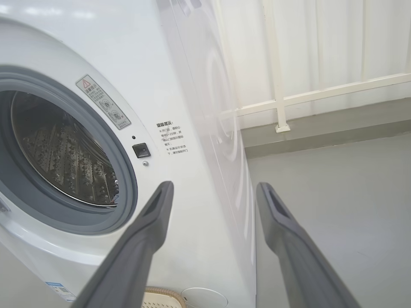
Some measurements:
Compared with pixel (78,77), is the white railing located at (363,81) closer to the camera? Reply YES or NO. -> NO
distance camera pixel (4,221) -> 466 millimeters
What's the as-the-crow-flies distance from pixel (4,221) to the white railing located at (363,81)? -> 1477 millimeters
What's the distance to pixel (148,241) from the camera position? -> 73 millimeters
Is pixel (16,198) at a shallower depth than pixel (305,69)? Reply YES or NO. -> YES
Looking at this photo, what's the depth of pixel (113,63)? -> 247 millimeters
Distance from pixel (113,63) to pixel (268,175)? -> 852 millimeters
